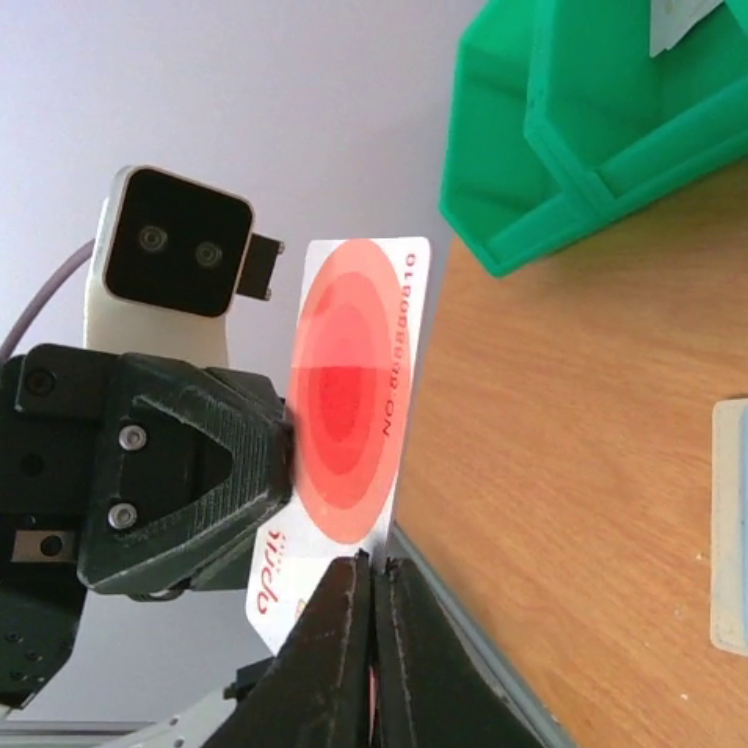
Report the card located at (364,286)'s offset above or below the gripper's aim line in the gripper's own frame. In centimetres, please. 3.7cm up
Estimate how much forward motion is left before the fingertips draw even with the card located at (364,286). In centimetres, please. ~3.6cm
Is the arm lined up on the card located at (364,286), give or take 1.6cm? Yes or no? no
